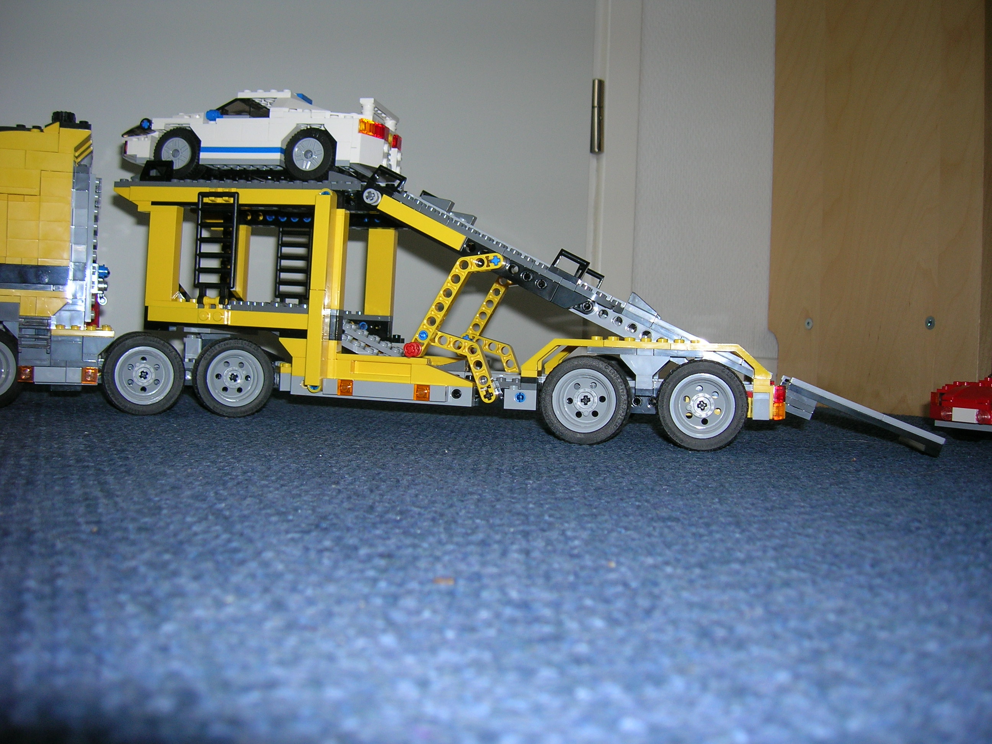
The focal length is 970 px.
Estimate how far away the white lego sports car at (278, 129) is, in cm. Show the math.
Edge pixels: (122, 134), (400, 141)
True size ≈ 15.9 cm
Apparent size = √((400 - 122)² + (141 - 134)²) = 278 px
Distance from the camera = focal length × true size / apparent size = 970 × 15.9 / 278 = 55.5 cm
